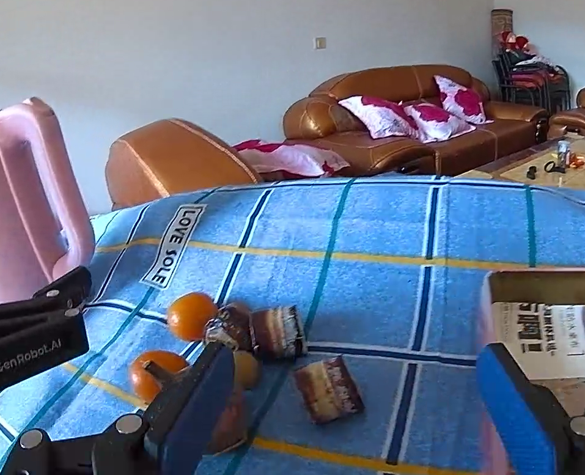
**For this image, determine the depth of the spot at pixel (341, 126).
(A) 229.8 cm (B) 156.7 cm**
(A)

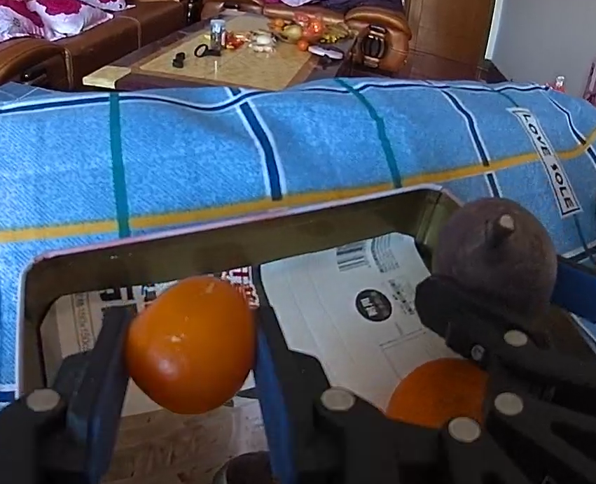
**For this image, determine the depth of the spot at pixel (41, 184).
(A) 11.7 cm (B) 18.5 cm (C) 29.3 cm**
(B)

